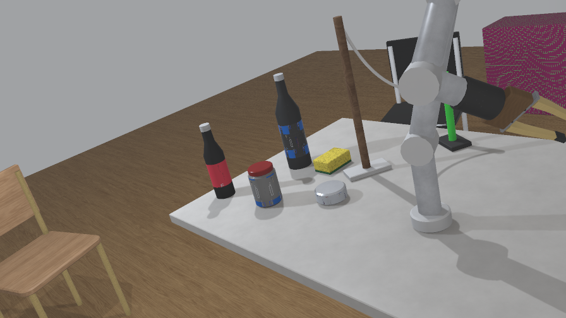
Query: What's the depth to point (416, 226)? Round it.
Result: Approximately 1.1 metres.
Query: Give the range difference of the bottle at (291, 127) relative to the can at (331, 192). Round it.
Result: Approximately 0.2 metres.
Query: Which is closer to the camera if you compare the sponge at (331, 161) and point (24, 219)?
Result: The sponge at (331, 161).
Query: Of point (333, 164) and point (434, 144), which is a longer way from the camera?
Result: Point (333, 164).
Query: What is the distance between the camera and point (477, 230)? Round it.
Result: Approximately 1.1 metres.
